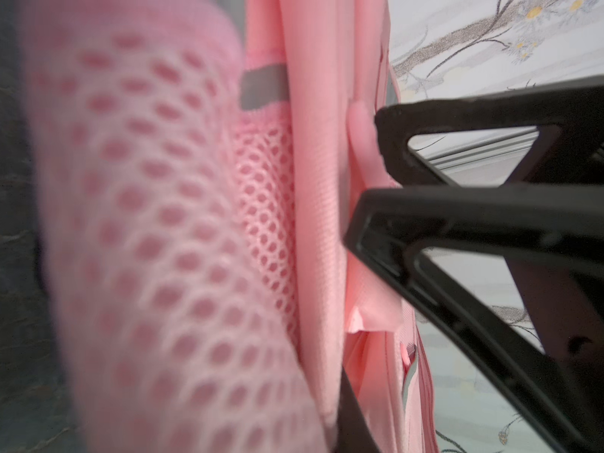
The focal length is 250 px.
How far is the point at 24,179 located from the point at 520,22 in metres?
0.649

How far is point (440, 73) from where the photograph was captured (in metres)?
0.507

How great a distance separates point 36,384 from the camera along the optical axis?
0.105 m

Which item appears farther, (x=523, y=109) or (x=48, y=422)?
(x=48, y=422)

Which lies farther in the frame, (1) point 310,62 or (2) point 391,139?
(2) point 391,139

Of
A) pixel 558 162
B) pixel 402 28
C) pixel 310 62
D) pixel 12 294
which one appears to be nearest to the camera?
pixel 310 62

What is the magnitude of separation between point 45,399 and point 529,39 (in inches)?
28.49

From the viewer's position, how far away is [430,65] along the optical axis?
1.608ft

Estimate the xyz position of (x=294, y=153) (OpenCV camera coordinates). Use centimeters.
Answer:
(-0.2, -1.6, 6.0)

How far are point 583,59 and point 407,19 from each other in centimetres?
38.4

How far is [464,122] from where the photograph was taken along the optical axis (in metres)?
0.079

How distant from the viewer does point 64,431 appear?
0.358ft

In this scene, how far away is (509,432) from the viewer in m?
0.604

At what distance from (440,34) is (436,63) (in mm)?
59

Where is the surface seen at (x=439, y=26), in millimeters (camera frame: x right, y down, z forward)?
(235, -320, 420)

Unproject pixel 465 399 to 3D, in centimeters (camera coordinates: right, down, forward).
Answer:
(43.3, 43.0, 66.2)

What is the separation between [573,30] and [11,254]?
0.749m

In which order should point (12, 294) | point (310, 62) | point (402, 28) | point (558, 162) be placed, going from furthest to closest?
point (402, 28) > point (12, 294) > point (558, 162) > point (310, 62)

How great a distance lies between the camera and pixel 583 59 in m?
0.474

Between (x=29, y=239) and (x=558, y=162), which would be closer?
(x=558, y=162)

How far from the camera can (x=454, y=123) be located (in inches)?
3.19

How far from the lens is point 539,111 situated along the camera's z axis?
7.4 cm

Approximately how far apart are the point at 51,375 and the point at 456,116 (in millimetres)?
181
